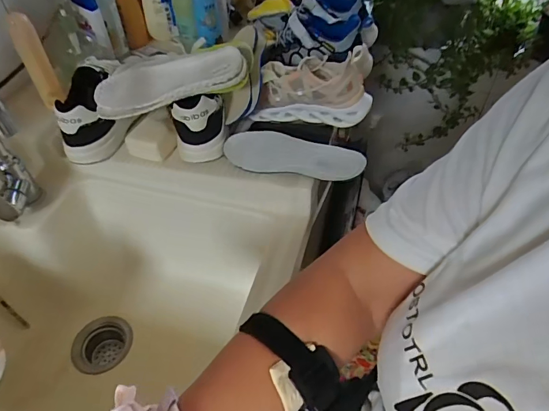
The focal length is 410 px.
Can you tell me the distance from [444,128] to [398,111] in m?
0.27

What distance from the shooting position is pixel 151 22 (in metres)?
0.97

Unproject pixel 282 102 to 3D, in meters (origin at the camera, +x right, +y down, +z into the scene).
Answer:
(0.014, -0.183, 0.724)

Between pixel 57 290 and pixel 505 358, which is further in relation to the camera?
pixel 57 290

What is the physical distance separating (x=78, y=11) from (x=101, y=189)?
1.171 feet

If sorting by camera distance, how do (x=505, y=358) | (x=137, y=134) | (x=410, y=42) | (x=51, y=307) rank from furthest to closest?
(x=410, y=42), (x=51, y=307), (x=137, y=134), (x=505, y=358)

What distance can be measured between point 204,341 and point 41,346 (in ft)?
1.03

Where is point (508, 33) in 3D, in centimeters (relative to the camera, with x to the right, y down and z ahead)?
(74.9, -55.2, 130.7)

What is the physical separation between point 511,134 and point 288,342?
0.678 feet

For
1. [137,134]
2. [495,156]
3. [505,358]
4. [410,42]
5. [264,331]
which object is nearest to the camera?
[505,358]

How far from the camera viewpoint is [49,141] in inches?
29.68

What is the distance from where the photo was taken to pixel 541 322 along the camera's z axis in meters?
0.20

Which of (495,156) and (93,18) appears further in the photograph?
(93,18)

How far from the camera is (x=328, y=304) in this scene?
0.32 metres

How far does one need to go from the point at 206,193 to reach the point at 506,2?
1205 millimetres

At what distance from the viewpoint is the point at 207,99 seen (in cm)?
65.0

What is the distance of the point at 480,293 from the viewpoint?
22.5cm

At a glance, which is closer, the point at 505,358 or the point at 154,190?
the point at 505,358

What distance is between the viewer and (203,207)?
0.71m

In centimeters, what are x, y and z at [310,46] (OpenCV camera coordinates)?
(7.1, -31.2, 80.2)

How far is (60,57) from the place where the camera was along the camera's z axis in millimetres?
776

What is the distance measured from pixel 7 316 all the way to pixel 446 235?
2.454ft

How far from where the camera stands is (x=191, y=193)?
70.4cm
